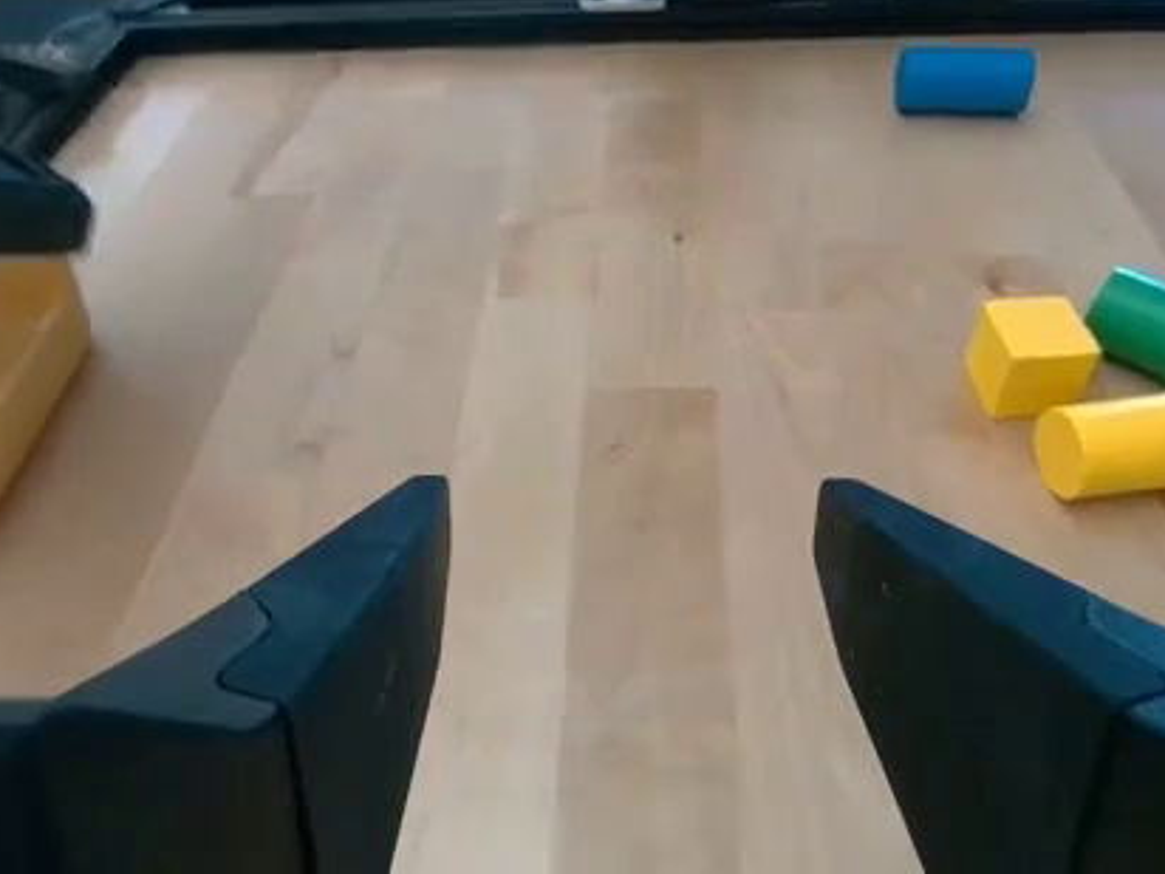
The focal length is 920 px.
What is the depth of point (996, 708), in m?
0.071
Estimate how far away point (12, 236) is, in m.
0.250
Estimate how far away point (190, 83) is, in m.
0.540
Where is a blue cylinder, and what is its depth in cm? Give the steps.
Position in the image: (954, 80)
Edges: (897, 83), (1033, 83)
Size in the image = 1033 - 897 = 136 px
Real size ≈ 6.2 cm
Depth = focal length · real size / size in the image = 920 · 6.2 / 136 = 41.9 cm
